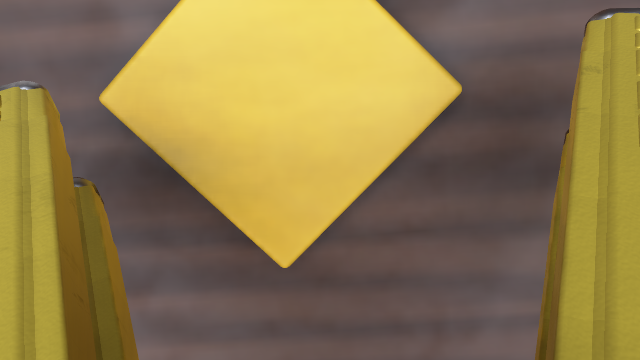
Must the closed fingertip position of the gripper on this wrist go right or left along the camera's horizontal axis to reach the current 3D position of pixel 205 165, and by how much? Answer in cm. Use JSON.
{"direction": "left", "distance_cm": 3.3}

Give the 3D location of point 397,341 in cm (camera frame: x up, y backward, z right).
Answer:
(-5.2, -18.6, 2.5)

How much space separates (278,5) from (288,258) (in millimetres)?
74

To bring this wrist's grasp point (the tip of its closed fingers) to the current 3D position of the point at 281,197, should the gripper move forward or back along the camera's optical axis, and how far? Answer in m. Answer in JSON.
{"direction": "forward", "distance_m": 0.025}

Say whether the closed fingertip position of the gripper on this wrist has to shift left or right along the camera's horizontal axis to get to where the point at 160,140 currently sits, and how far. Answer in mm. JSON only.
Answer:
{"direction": "left", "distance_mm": 46}

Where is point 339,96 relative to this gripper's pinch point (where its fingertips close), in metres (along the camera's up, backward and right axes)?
(0.009, -0.018, 0.006)

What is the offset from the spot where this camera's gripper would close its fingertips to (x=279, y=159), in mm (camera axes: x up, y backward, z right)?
(-9, -23, -11)

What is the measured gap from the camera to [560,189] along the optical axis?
5.07 inches

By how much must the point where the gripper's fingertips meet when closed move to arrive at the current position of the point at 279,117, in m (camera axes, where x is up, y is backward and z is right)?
(0.003, -0.020, -0.011)

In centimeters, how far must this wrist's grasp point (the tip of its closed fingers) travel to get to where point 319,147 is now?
2.2

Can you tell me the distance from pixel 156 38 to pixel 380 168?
74mm

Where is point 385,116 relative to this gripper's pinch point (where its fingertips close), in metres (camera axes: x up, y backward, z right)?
(0.003, -0.019, 0.019)

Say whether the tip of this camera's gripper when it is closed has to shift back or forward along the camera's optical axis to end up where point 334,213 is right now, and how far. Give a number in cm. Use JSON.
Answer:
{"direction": "forward", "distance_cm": 2.5}

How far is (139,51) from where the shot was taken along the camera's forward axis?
6.50 inches

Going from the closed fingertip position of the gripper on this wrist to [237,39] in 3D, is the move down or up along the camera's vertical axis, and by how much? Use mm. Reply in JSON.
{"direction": "up", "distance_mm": 25}

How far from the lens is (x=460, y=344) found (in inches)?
7.29

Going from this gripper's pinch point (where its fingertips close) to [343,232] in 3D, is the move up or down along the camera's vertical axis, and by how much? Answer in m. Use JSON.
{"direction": "down", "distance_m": 0.031}

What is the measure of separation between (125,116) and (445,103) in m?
0.093

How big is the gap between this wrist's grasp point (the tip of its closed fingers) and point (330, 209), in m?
0.034

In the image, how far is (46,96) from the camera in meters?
0.134
